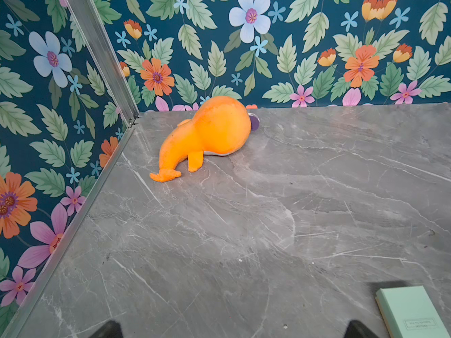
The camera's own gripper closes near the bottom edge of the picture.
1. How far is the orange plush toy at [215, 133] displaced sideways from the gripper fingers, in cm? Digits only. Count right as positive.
-4.2
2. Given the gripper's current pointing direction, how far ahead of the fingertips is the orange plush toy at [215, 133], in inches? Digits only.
15.0
